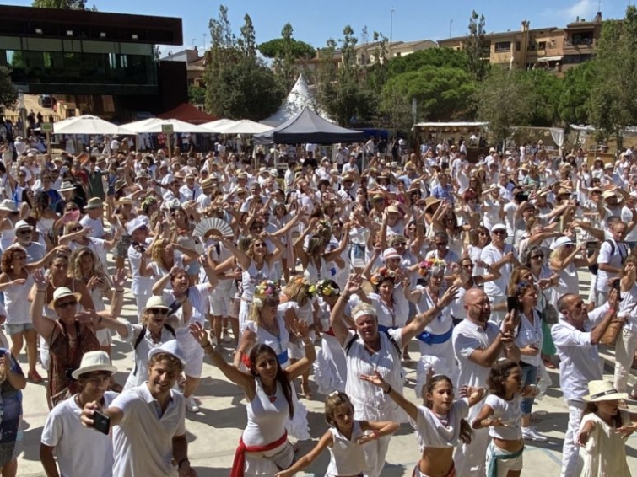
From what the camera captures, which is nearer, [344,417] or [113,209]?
[344,417]

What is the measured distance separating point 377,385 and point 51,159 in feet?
57.1

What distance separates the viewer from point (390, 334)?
479 centimetres

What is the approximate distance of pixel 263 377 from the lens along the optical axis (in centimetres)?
397

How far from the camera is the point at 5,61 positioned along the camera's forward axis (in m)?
35.3

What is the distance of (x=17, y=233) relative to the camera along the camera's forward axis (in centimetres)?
692

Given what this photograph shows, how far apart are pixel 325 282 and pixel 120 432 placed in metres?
2.47

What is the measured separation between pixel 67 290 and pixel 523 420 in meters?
4.00

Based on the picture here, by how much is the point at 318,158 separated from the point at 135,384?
24.8m

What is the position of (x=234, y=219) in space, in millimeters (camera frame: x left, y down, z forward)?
(1237, -278, 9373)

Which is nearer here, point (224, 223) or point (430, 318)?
point (430, 318)

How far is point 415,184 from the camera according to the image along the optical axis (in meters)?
13.7

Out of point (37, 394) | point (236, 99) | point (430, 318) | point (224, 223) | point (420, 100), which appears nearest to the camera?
point (430, 318)

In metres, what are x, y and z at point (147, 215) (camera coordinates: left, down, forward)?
(2.38, -0.32, 8.87)

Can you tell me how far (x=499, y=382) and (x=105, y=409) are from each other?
2.49 m

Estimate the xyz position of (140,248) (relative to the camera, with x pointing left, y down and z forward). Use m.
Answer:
(1.90, 0.10, 6.83)

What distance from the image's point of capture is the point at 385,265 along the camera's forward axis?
20.8ft

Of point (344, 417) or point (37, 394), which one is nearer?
point (344, 417)

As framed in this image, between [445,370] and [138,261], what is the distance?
3.33m

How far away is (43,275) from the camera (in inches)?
227

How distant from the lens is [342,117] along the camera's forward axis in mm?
41878

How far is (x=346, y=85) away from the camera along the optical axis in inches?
1622

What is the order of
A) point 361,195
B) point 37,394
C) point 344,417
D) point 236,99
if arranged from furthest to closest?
1. point 236,99
2. point 361,195
3. point 37,394
4. point 344,417
